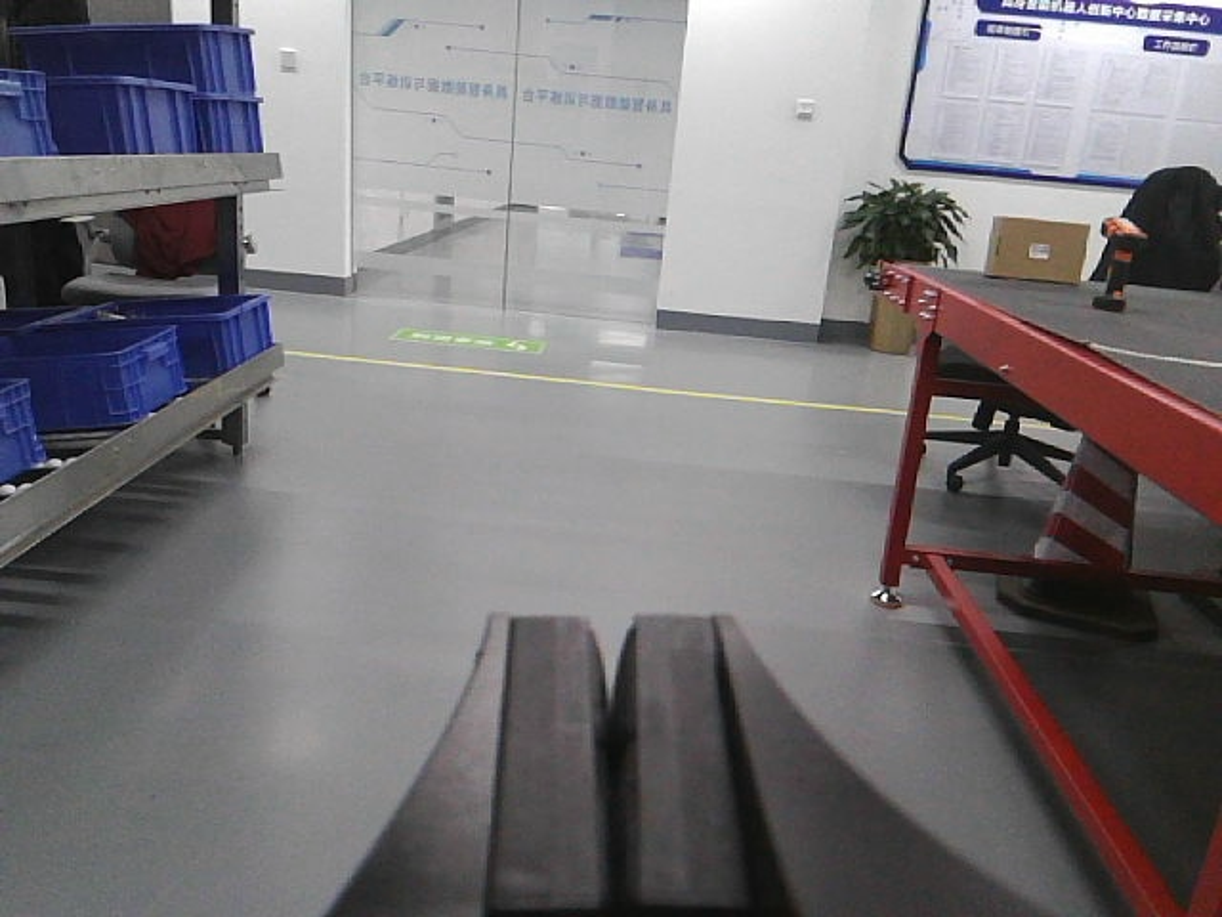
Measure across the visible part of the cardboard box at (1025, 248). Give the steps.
Actual size ~ 24.7 cm
Edges: (990, 245), (1085, 255)
Size in the image = sqrt((1085 - 990)**2 + (255 - 245)**2) = 96 px
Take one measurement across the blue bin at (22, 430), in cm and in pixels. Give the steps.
Actual size ~ 16.8 cm
Edges: (22, 379), (22, 470)
Size in the image = 470 - 379 = 91 px
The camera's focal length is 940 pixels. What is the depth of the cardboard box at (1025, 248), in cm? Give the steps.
Depth = focal length * actual size / size in the image = 940 * 24.7 / 96 = 241.9 cm
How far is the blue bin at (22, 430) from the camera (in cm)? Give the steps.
Depth = focal length * actual size / size in the image = 940 * 16.8 / 91 = 173.5 cm
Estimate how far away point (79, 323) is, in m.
2.36
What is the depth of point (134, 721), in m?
1.62
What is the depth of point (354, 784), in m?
1.52
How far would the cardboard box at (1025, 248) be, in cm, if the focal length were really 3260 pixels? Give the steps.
Depth = focal length * actual size / size in the image = 3260 * 24.7 / 96 = 838.8 cm
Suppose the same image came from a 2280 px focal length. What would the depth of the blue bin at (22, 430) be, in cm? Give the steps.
Depth = focal length * actual size / size in the image = 2280 * 16.8 / 91 = 420.9 cm
